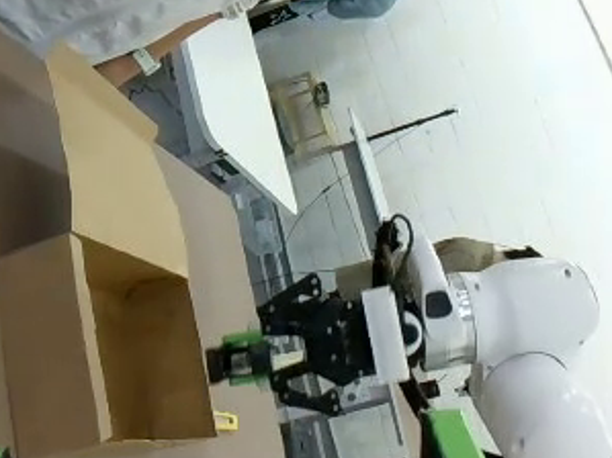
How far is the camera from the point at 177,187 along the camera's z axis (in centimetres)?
110.3

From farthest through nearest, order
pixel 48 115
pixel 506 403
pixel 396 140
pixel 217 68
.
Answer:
pixel 396 140, pixel 217 68, pixel 48 115, pixel 506 403

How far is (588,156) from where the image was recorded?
4.22 m

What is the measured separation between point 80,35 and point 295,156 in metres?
3.62

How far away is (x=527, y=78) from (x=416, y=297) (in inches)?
162.90

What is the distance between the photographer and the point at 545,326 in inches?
26.36

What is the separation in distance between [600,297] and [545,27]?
1.72 meters

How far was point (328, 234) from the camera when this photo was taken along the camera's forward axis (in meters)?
4.28

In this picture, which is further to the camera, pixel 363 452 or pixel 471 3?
pixel 471 3

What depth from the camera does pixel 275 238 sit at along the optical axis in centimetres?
437.9

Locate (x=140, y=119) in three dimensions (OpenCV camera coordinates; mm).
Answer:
(-194, -130, 852)

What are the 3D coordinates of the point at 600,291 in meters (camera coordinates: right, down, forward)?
(1.701, 0.350, 4.027)

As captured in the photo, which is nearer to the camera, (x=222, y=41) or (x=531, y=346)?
(x=531, y=346)

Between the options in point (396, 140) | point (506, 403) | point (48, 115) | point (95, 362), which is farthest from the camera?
point (396, 140)

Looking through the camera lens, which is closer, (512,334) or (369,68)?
(512,334)

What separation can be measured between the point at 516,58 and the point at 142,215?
4.16 metres

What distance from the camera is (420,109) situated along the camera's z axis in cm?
461.2

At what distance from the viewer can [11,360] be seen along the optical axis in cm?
58.9

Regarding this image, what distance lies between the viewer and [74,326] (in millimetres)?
579

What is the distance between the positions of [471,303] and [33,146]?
0.47 metres

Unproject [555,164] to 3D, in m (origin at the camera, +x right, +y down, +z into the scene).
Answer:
(1.505, -0.382, 4.275)

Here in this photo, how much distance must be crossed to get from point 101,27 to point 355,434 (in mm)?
3596

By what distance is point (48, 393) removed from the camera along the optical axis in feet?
1.88
